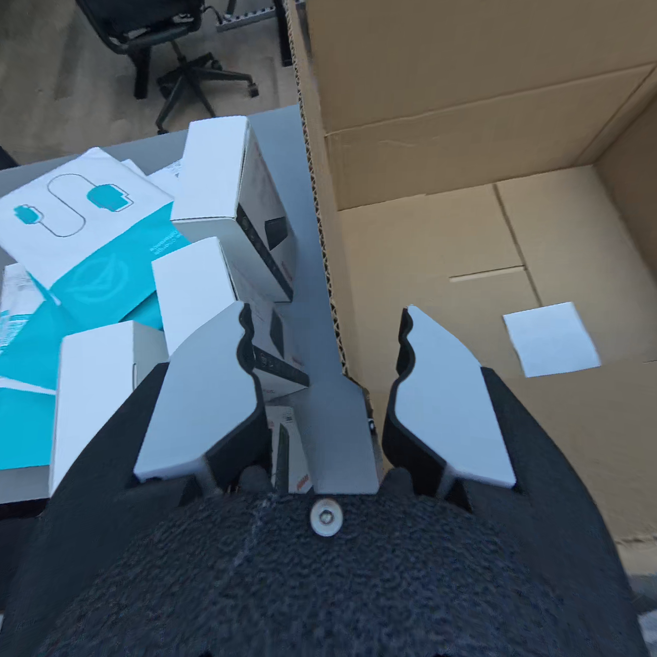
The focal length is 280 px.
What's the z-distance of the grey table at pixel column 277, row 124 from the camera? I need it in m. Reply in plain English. The grey table at pixel column 277, row 124 has a depth from the camera of 0.477 meters.
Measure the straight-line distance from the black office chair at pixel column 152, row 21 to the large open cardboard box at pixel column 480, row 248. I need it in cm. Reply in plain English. In the real scene, the black office chair at pixel column 152, row 21 and the large open cardboard box at pixel column 480, row 248 are separated by 184.4 centimeters, point to point.
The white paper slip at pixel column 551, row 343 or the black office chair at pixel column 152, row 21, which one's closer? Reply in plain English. Comparing the black office chair at pixel column 152, row 21 with the white paper slip at pixel column 551, row 343, the nearer to the camera is the white paper slip.
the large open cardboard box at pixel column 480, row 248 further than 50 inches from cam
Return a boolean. False
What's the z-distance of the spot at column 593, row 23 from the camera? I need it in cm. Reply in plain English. The range from the camera to the spot at column 593, row 23 is 29.6 centimeters.
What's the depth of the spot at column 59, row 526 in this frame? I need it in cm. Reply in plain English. Along the camera's viewing axis, the spot at column 59, row 526 is 5.0 centimeters out.
